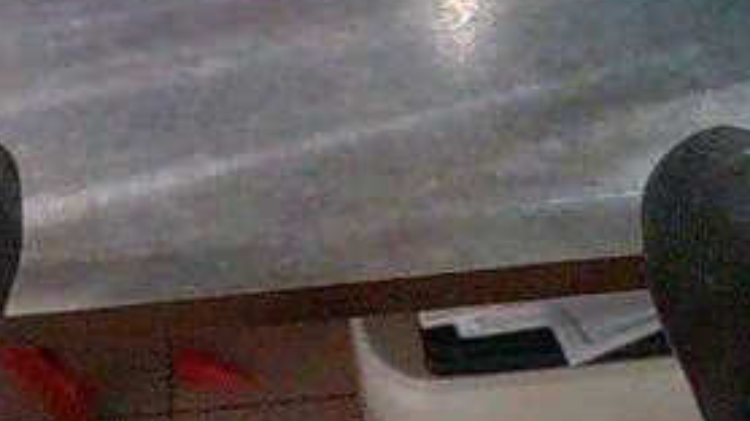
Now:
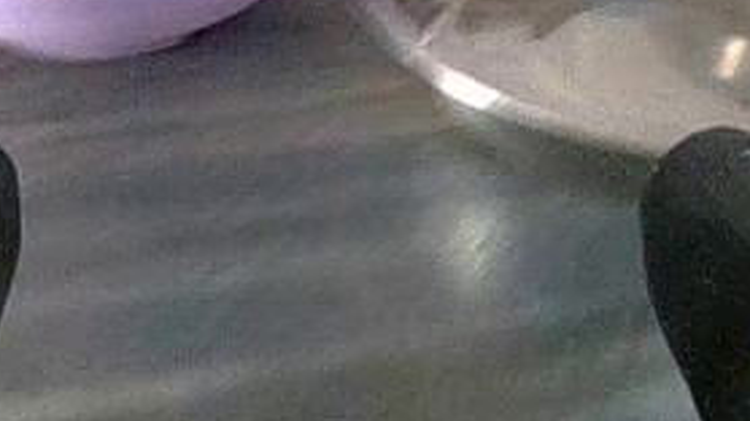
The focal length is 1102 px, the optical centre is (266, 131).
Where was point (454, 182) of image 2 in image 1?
out of view
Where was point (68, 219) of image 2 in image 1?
[40, 11]
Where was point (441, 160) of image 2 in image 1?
out of view
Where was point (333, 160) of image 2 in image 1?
out of view
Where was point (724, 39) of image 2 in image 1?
out of view
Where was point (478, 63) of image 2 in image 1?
out of view
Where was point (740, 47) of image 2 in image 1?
out of view
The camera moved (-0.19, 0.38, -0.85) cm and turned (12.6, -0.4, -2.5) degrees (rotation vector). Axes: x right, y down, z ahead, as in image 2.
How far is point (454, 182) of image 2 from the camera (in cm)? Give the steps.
In image 1: out of view, so can't triangulate
Depth by eye ≈ 20.6 cm
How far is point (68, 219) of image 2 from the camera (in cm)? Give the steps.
In image 1: (40, 11)
Lens distortion: small
Corrected for the turn = (40, 11) rotated by (-12.6, 0.4, 2.5) degrees = (48, 245)
Parallax in y = 245 - 219 = 26 px
Pixels from centre = 245 - 131 = 114 px
Depth = (focal length × move down - pixels from centre × move ahead) / parallax = (1102 × 0.38 - 114 × (-0.85)) / 26 = (418.76 - (-96.9)) / 26 = 515.66 / 26 = 19.8 cm
